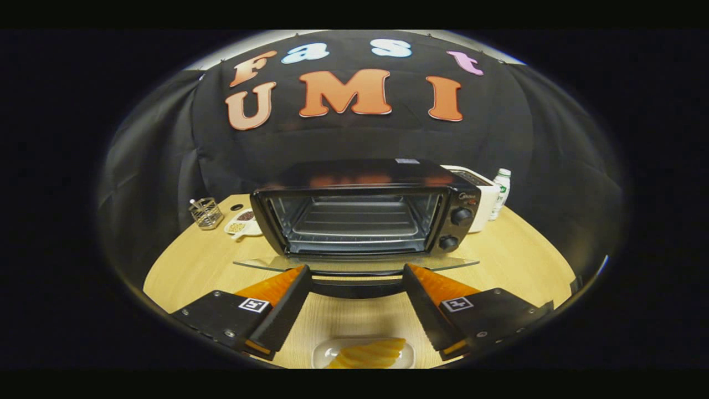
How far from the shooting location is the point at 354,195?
0.251 m

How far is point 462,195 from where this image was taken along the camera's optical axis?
19.1cm

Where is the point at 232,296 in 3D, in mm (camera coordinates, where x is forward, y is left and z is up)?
(76, 73, -50)

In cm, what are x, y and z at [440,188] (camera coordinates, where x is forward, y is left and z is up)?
(21.4, -18.1, 6.3)

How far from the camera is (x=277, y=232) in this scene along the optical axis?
0.328 metres

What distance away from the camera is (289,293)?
0.341 feet

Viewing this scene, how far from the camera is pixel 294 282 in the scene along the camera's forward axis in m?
0.122

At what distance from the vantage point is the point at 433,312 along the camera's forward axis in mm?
71

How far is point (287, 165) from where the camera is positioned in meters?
0.800

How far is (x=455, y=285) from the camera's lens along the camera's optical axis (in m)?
0.088

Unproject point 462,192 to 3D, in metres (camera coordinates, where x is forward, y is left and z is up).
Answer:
(0.188, -0.223, 0.057)

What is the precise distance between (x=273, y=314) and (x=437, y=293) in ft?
0.383

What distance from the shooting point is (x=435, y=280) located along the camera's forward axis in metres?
0.104
